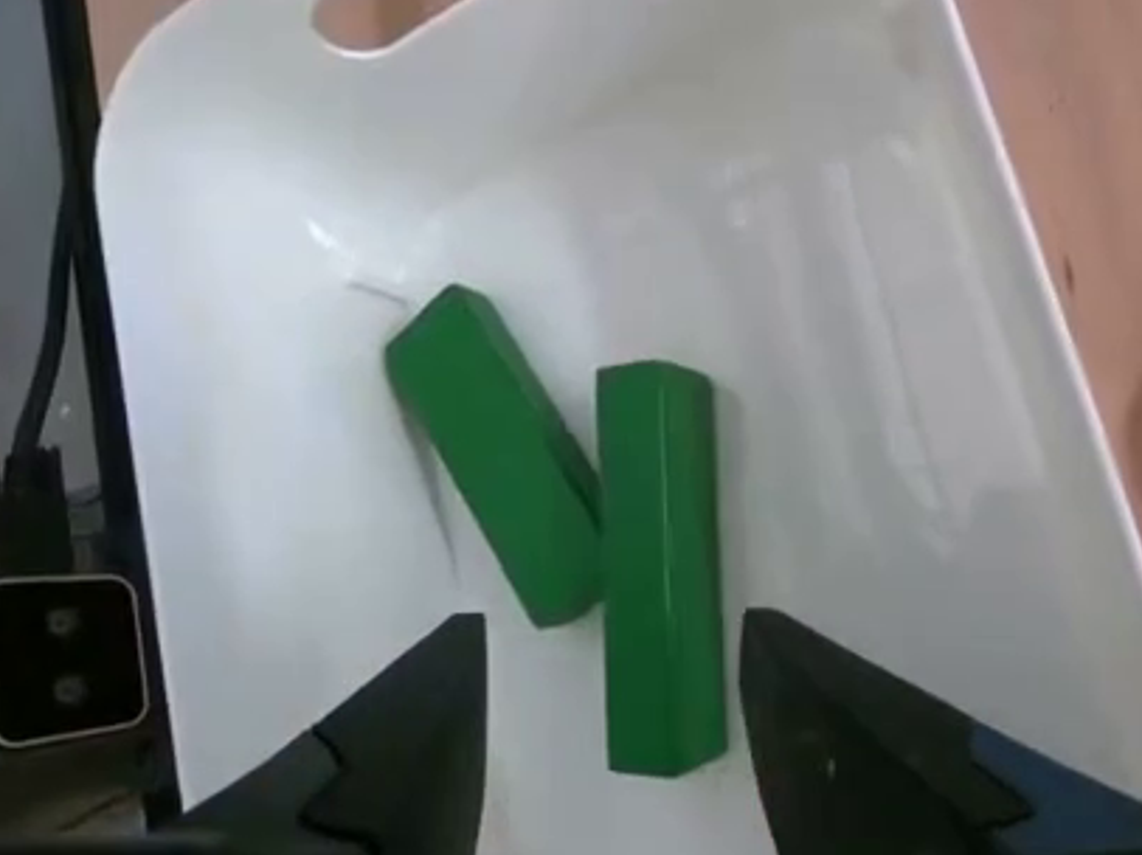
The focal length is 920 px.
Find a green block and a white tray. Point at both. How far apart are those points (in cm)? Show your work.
Green block: pixel (468, 386), depth ≈ 20.2 cm
White tray: pixel (693, 161), depth ≈ 19.0 cm
Difference across the image ≈ 6.6 cm
Depth difference = 20.2 - 19.0 = 1.2 cm
Straight-line distance = √(difference across the image² + depth difference²) = √(6.6² + 1.2²) = 6.7 cm
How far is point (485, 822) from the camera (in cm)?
20.8
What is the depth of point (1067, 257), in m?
0.158
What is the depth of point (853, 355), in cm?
17.3
